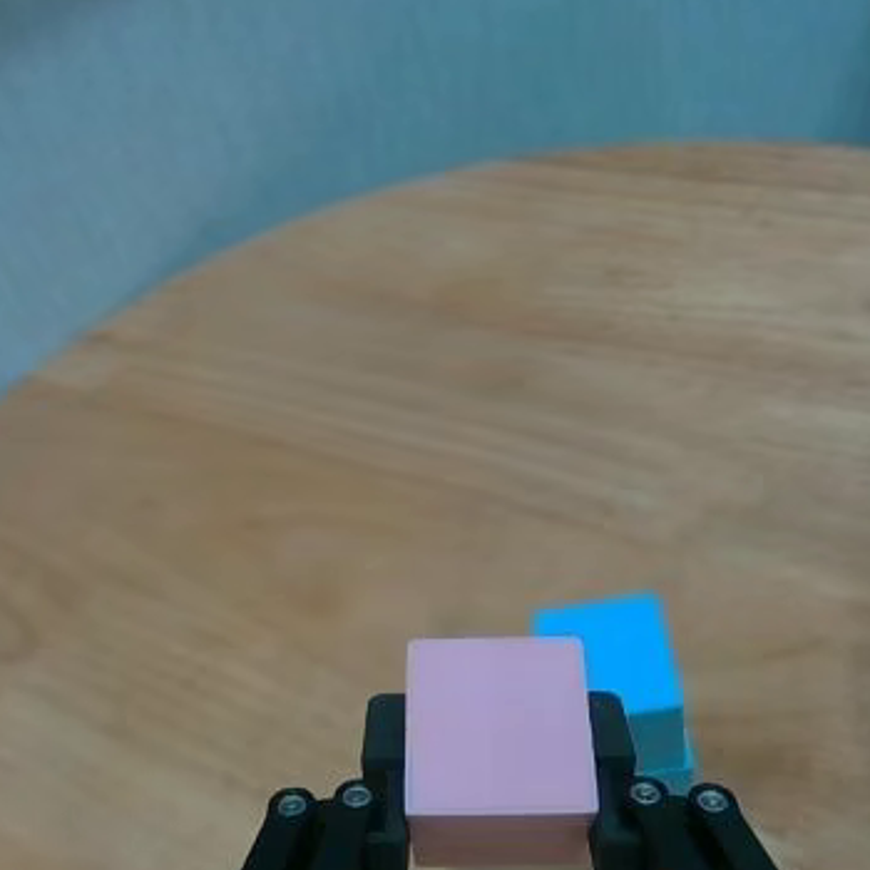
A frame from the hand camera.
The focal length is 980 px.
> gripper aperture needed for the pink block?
I'd put it at 2.8cm.
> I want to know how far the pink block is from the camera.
About 14.6cm.
